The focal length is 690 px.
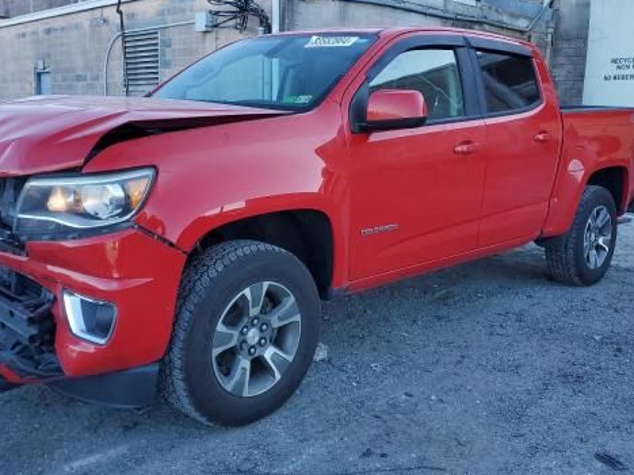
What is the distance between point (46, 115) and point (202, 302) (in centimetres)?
101

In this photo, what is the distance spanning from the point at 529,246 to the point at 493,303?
224 cm

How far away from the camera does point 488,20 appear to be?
520 inches

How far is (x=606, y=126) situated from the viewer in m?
5.32

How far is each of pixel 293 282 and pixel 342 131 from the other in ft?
2.54

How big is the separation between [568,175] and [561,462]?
2.63m

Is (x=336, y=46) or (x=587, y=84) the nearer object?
(x=336, y=46)

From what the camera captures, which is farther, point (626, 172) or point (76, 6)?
point (76, 6)

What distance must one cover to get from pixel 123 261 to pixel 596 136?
13.2ft

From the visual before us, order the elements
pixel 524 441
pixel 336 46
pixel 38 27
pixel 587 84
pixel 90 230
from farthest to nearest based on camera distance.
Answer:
1. pixel 38 27
2. pixel 587 84
3. pixel 336 46
4. pixel 524 441
5. pixel 90 230

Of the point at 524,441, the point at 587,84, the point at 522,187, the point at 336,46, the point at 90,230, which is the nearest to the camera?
the point at 90,230

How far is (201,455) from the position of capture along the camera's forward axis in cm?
289

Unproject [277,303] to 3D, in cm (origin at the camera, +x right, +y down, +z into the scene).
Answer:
(-18, 30, 314)

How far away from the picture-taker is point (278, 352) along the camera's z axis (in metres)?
3.17

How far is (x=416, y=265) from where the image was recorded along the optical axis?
3.94 meters

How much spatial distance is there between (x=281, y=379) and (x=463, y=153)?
1741 mm

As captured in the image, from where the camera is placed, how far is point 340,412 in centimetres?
330

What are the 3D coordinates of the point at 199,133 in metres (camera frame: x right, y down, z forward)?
(-0.48, -0.42, 2.79)

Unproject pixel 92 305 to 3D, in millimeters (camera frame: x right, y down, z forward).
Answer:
(-835, 252, 2560)

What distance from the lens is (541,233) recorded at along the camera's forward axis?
16.2 feet

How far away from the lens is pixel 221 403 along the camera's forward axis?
9.62ft

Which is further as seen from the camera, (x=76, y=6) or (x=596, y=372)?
(x=76, y=6)

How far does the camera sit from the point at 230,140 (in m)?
2.88
